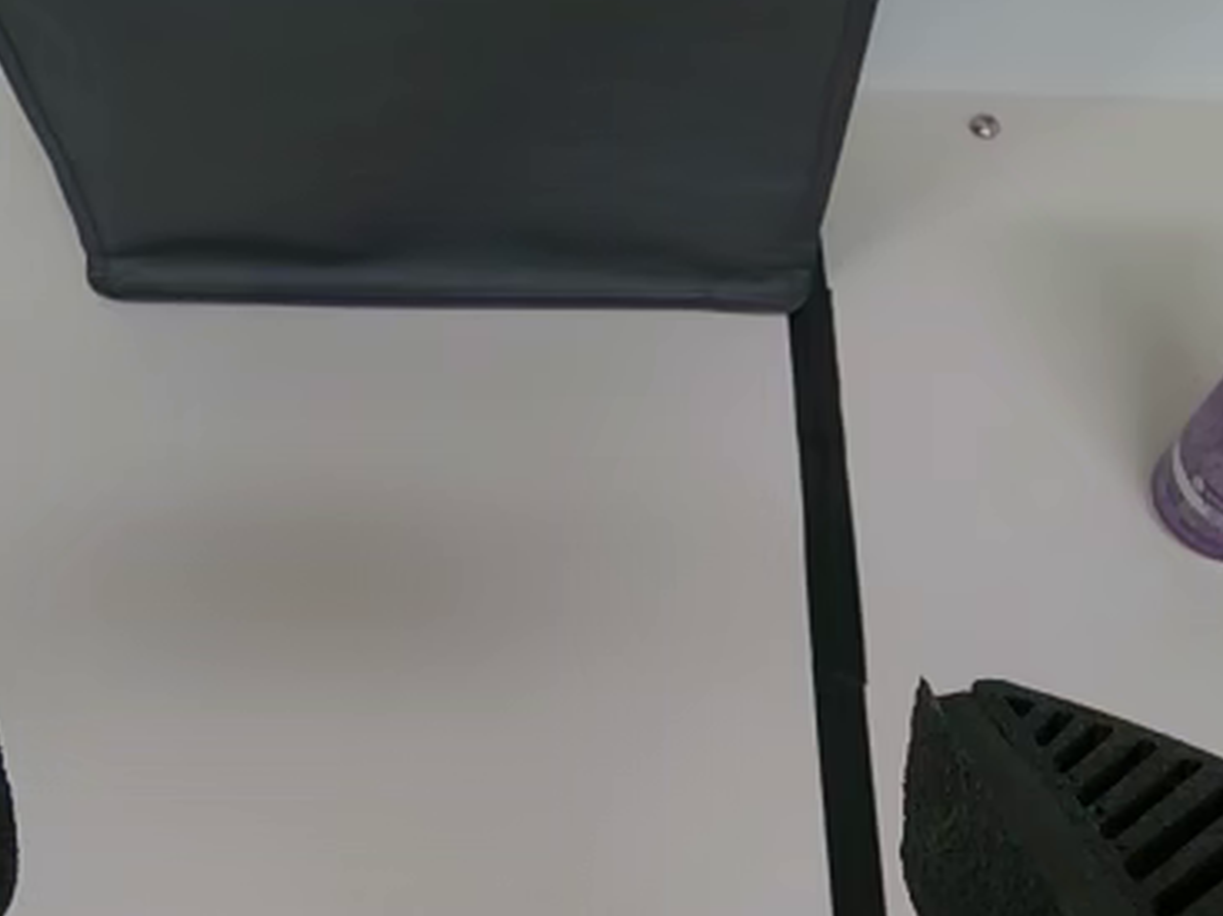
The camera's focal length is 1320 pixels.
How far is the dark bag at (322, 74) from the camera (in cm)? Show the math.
Actual span ~ 29.0 cm
Endpoints: (11, 74), (854, 74)
Span in the image = 854 - 11 = 843 px
Depth = focal length * actual span / span in the image = 1320 * 29.0 / 843 = 45.4 cm
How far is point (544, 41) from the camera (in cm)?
43.2
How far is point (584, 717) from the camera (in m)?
0.47
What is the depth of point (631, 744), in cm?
46.1
